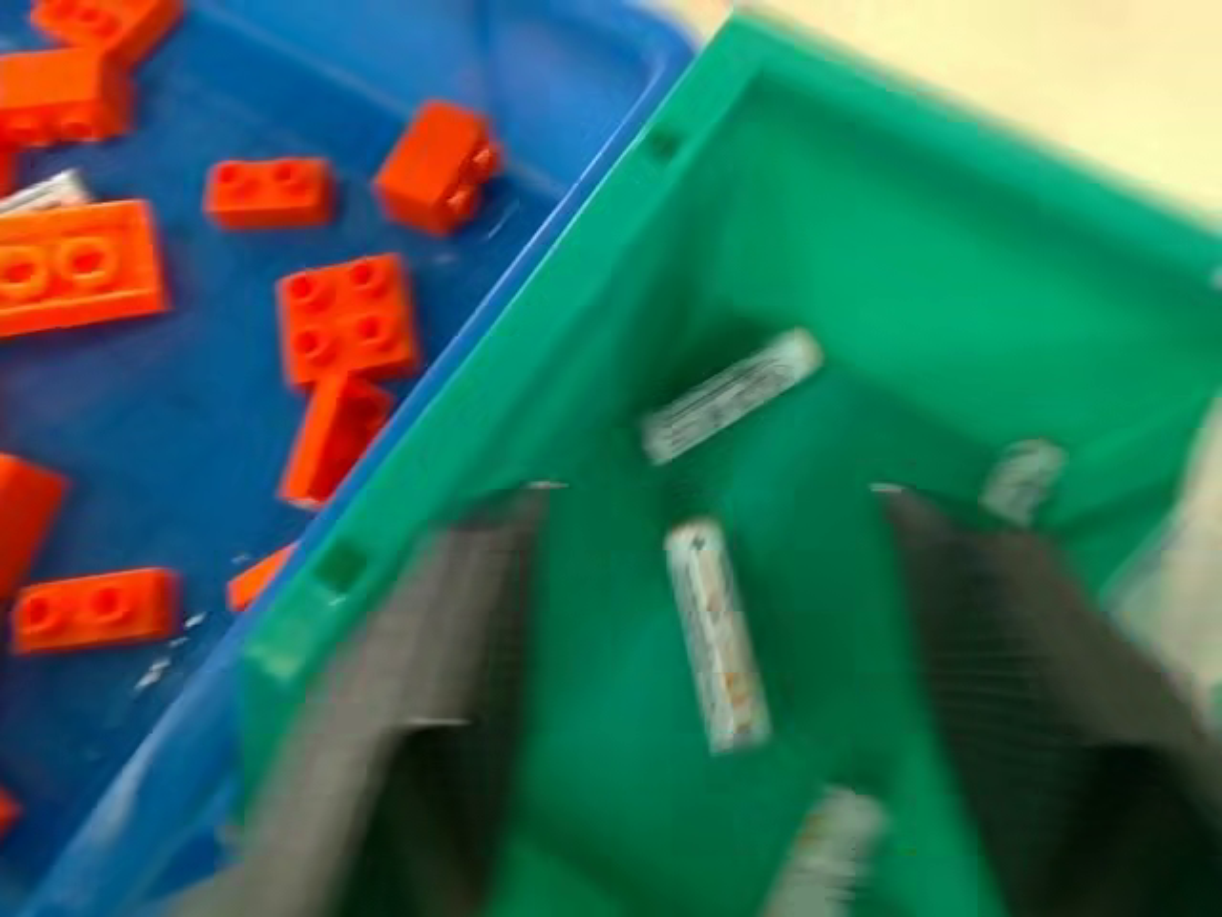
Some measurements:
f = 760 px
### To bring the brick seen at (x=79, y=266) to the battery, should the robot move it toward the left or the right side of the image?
right

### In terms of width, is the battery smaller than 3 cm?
Yes.

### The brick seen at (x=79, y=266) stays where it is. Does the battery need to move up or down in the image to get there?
up

